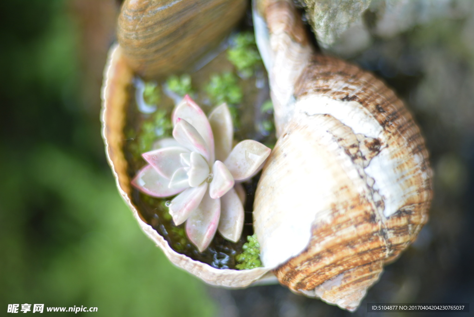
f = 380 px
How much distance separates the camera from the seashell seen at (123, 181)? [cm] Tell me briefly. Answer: That's 14.3 centimeters.
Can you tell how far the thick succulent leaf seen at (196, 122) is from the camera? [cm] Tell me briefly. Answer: Close to 14.0 centimeters.
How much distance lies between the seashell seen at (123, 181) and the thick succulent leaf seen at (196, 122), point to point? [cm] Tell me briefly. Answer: Approximately 3.5 centimeters.
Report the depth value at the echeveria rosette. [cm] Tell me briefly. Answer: About 13.2 centimeters from the camera.
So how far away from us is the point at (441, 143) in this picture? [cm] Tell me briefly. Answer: I'd estimate 19.1 centimeters.
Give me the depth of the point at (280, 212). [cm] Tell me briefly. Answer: 12.3 centimeters from the camera.
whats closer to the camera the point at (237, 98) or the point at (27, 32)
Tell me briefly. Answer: The point at (237, 98) is nearer the lens.
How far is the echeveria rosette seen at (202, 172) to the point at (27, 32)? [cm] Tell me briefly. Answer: About 15.4 centimeters apart.
